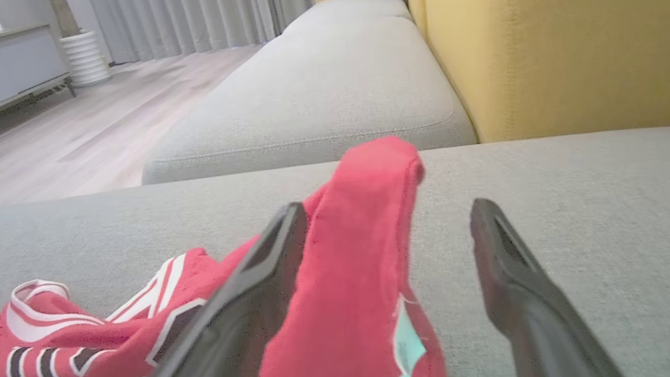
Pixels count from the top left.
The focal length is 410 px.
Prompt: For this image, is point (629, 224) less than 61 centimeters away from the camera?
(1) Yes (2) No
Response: 1

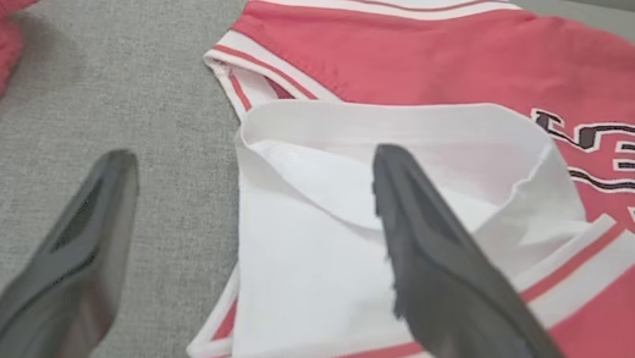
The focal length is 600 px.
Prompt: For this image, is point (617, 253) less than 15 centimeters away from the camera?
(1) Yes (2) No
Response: 2

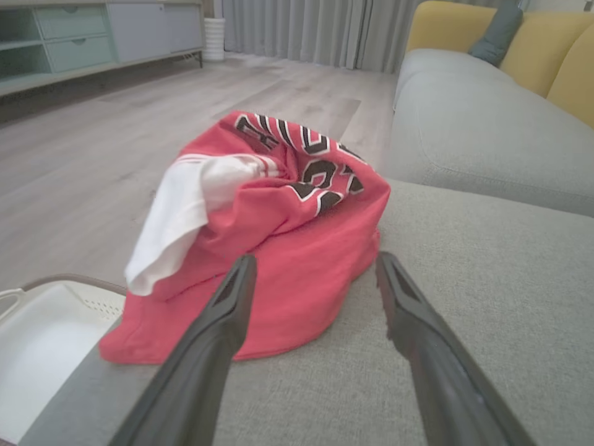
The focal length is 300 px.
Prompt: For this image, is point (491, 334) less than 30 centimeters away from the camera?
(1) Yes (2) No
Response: 1

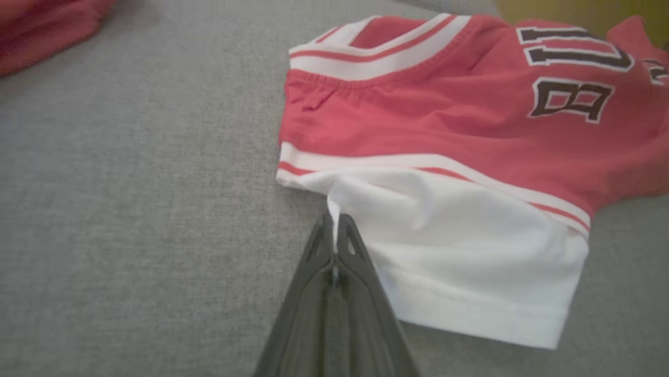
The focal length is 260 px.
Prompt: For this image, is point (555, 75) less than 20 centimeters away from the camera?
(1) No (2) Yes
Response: 2

